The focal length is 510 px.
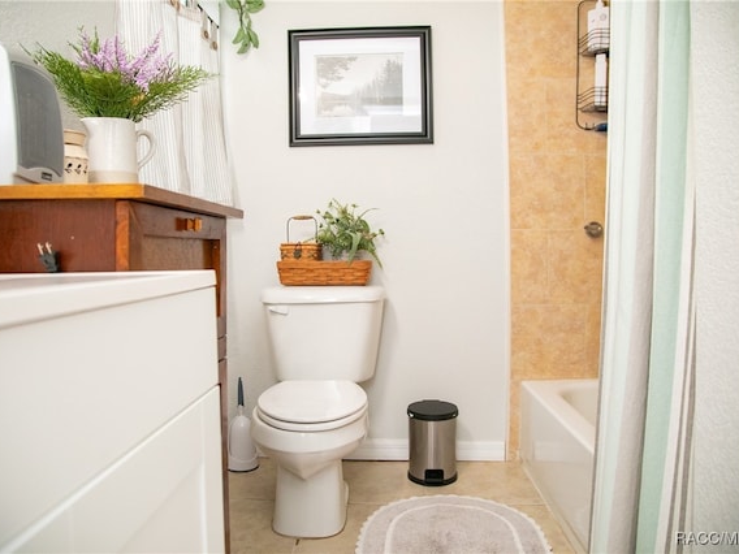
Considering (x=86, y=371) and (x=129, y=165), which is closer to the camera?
(x=86, y=371)

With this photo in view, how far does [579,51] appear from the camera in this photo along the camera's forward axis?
2.24m

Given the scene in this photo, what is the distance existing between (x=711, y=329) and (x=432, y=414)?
1.52m

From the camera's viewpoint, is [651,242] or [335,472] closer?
[651,242]

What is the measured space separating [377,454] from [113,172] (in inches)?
68.5

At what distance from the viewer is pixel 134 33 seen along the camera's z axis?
1576 millimetres

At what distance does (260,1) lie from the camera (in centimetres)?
217

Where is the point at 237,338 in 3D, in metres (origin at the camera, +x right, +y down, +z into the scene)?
(-0.61, 0.28, 2.33)

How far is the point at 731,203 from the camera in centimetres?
62

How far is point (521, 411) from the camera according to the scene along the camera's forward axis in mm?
2292

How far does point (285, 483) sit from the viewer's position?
1737mm

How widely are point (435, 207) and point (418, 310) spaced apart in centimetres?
47

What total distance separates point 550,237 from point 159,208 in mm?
1764

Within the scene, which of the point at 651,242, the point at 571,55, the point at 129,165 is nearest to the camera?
the point at 651,242

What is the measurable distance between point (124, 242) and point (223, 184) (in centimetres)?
133

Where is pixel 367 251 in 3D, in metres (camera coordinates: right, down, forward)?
(-0.01, -0.11, 2.25)

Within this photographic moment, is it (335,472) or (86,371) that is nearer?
(86,371)

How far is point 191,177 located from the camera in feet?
6.27

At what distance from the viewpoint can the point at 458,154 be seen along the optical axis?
89.4 inches

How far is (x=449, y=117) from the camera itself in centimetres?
227

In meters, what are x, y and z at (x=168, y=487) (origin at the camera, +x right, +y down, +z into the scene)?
(-0.23, 0.24, 0.59)

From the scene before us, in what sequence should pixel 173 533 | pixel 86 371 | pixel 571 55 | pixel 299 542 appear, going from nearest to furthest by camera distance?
pixel 86 371
pixel 173 533
pixel 299 542
pixel 571 55

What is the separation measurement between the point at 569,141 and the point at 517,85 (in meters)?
0.33
